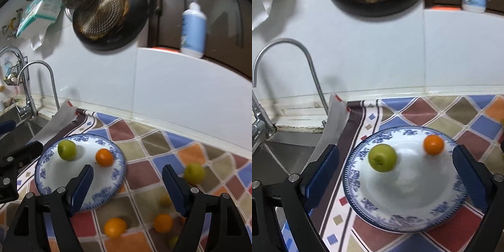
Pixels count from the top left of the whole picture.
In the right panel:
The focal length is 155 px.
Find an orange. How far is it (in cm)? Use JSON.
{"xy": [433, 145], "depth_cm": 25.8}
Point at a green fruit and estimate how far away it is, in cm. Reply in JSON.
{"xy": [382, 157], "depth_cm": 23.6}
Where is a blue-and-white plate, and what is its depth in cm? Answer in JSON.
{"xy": [373, 210], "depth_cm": 18.8}
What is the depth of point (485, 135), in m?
0.30
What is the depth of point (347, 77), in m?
0.38
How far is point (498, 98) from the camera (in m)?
0.34
